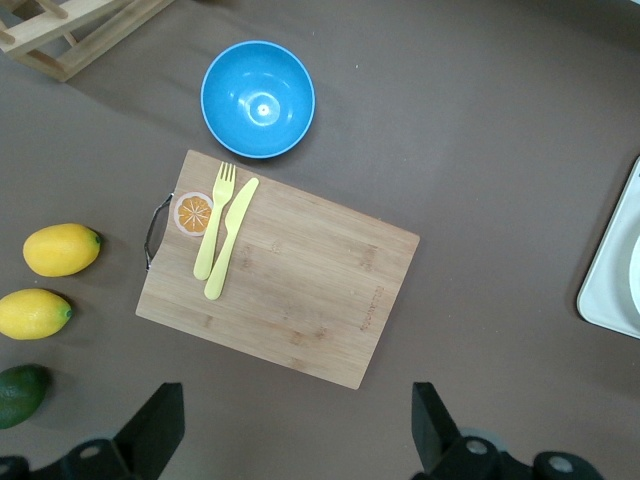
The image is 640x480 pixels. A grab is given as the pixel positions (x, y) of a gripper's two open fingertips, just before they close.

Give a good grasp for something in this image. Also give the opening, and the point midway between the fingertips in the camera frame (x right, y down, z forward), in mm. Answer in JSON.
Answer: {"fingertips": [[57, 217], [77, 280]], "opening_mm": 85, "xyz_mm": [-334, 6, 502]}

